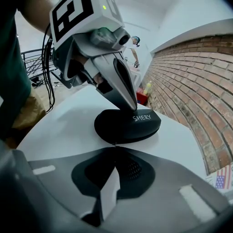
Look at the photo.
Prompt: how far away is the spot at pixel (x=166, y=137) from the camera in this shot
Response: 19 centimetres.

Prompt: Find the distance between the spot at pixel (x=120, y=97) and the spot at pixel (x=105, y=51).
Response: 6 centimetres.

Prompt: Depth check: which is nearer the camera, the spot at pixel (x=105, y=51) or the spot at pixel (x=98, y=138)?
Response: The spot at pixel (x=105, y=51).

Prompt: Report the depth value at the spot at pixel (x=120, y=97).
Response: 9 centimetres.

Prompt: Judge whether the spot at pixel (x=136, y=147) lies more than 29 centimetres away from the camera.
Response: No.

